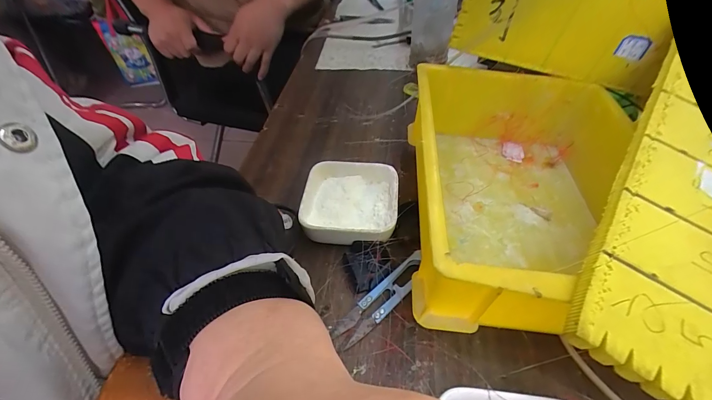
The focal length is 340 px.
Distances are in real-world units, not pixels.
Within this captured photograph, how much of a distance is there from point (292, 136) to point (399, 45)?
314 millimetres

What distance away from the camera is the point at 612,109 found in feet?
1.031

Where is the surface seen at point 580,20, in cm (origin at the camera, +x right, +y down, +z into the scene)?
(20.4, -16.3, 30.9)

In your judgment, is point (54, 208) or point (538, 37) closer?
point (54, 208)

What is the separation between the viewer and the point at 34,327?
0.179 metres

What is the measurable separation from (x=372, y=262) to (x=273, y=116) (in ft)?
0.881

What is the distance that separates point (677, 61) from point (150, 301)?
0.350 m

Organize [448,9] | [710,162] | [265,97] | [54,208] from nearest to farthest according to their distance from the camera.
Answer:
[54,208] → [710,162] → [448,9] → [265,97]

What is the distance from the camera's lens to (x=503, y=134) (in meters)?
0.366

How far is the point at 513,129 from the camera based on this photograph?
0.359 m

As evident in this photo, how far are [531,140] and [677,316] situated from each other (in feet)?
0.816

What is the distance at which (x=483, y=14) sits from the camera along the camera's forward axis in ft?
1.059

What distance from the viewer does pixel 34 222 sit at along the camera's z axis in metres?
0.157

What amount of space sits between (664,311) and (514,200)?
0.548 ft

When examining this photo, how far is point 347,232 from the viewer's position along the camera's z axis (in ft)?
0.897

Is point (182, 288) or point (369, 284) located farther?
point (369, 284)

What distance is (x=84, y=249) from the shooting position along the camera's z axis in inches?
6.93

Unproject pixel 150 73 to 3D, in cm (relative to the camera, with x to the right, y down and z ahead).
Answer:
(-93.1, -57.2, 153.7)

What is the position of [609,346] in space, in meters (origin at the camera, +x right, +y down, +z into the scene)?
(0.106, 0.061, 0.142)

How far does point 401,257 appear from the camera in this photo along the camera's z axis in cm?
27.3

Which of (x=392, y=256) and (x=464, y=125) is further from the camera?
(x=464, y=125)

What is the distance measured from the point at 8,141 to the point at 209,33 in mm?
666

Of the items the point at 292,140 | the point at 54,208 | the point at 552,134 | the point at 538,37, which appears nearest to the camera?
the point at 54,208
